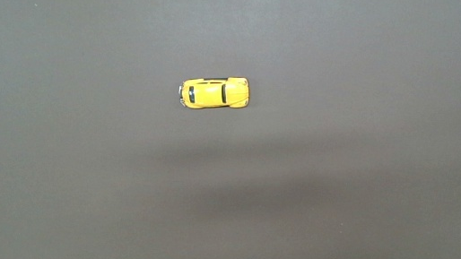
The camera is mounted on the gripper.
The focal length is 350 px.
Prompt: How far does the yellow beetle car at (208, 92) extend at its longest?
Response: ~109 mm

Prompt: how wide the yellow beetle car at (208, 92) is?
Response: ~44 mm

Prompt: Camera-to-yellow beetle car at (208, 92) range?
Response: ~536 mm

